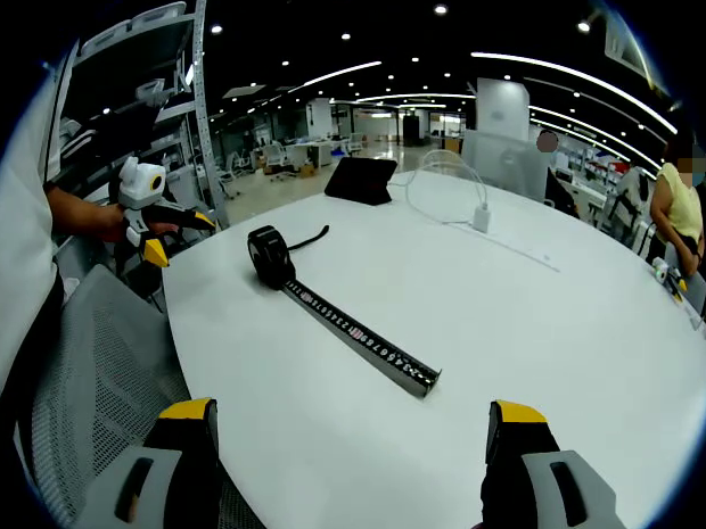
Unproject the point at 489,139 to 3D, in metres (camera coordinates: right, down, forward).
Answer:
(0.682, -0.652, 0.961)

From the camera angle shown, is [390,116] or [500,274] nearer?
[500,274]

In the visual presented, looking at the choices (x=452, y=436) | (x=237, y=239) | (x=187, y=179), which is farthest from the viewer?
(x=187, y=179)

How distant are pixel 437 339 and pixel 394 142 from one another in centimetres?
585.3

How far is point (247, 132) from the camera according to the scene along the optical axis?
4902 mm

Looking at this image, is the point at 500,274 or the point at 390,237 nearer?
the point at 500,274

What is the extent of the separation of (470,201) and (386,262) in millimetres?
441

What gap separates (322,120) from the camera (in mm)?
5189

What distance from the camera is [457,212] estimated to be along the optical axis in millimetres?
570

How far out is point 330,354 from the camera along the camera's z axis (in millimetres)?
245

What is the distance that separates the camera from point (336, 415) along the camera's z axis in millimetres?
183

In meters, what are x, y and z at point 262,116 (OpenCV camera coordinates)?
(-2.236, -3.753, 4.902)

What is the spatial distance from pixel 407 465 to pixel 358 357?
124mm

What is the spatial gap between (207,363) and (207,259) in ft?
0.977

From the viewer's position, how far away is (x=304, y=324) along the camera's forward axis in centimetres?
28.5

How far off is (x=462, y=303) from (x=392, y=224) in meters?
0.267

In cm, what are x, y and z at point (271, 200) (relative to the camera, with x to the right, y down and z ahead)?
(-112.9, -90.3, 315.1)

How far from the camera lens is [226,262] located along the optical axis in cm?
44.0

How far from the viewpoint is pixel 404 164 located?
3.926 meters

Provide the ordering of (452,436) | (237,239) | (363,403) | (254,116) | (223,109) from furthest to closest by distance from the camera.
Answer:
(254,116) > (223,109) > (237,239) > (363,403) > (452,436)

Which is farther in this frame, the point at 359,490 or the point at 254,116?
the point at 254,116

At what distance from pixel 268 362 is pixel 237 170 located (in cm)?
573.8

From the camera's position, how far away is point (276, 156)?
175.80 inches
